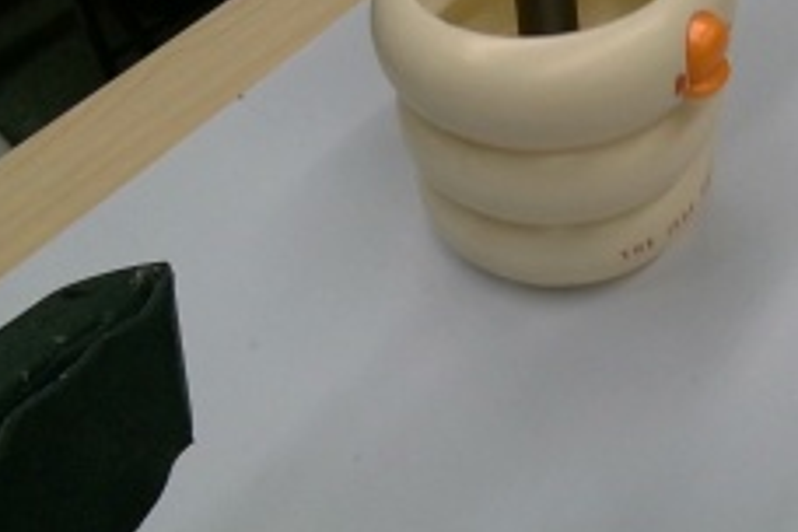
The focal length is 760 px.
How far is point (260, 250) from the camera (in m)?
0.288
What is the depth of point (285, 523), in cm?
22.4
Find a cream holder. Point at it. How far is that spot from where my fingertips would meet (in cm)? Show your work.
Where the fingertips would meet: at (572, 300), depth: about 11.2 cm
Cream holder: at (558, 124), depth: about 19.3 cm
Ahead = object depth - fingertip depth = 19.3 - 11.2 = 8.1 cm
Right of the fingertips: about 0.4 cm
Down from the fingertips: about -4.3 cm
Straight-line distance = sqrt(ahead^2 + right^2 + down^2) = sqrt(8.1^2 + 0.4^2 + (-4.3)^2) = 9.2 cm
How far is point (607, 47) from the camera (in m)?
0.184
